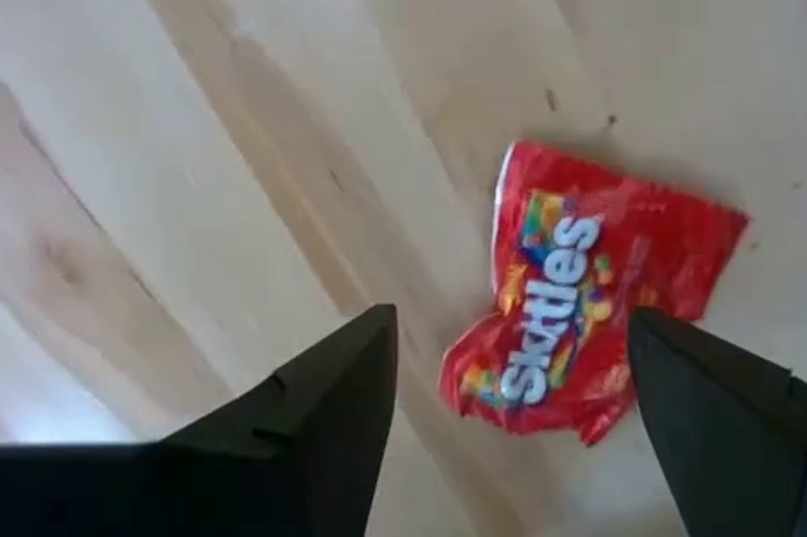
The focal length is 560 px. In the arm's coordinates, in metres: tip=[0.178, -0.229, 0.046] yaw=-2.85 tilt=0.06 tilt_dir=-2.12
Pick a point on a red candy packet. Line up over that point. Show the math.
Red candy packet: pixel (587, 300)
Spot straight below the gripper: (495, 254)
Offset right in the image ~ 0.025 m
Offset up in the image ~ -0.012 m
Image right, in the arm's axes = (cos(yaw), sin(yaw)) = (cos(-2.85), sin(-2.85)) = (-0.958, -0.287)
Image up, in the arm's axes = (-sin(yaw), cos(yaw)) = (0.287, -0.958)
Move = offset right * image right + offset up * image up = 0.025 * (-0.958, -0.287) + (-0.012) * (0.287, -0.958) = (-0.027, 0.004) m
Goal = tip + move = (0.178, -0.229) + (-0.027, 0.004) = (0.151, -0.225) m
Distance to move = sqrt((-0.027)**2 + 0.004**2) = 0.027 m
Already lined up (within 0.02 m)? 0.027 >= 0.02, so no
